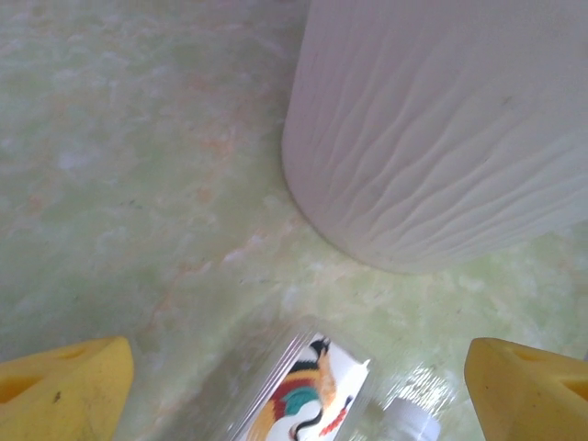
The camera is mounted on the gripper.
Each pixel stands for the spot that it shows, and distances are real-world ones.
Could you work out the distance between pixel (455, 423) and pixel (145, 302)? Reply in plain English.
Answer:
Somewhere around 0.243 metres.
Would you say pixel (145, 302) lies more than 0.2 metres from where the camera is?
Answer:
Yes.
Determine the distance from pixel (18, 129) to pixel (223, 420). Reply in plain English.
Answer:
Estimated: 0.271 metres.
